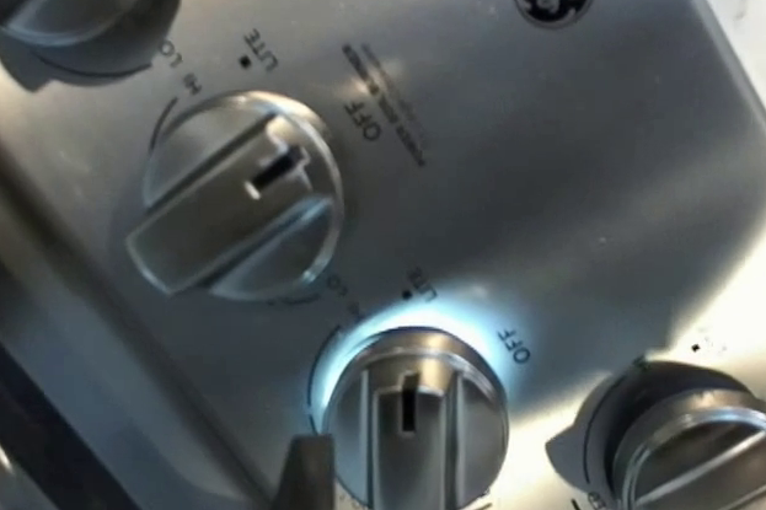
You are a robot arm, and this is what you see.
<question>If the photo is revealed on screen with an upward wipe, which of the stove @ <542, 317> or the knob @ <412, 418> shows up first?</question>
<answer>The knob.</answer>
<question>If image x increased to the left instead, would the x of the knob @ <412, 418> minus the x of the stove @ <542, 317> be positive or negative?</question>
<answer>Positive.</answer>
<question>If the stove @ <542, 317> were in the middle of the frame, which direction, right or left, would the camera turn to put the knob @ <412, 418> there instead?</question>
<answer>Left.</answer>
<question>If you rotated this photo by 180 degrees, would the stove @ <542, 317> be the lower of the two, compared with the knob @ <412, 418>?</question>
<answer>Yes.</answer>
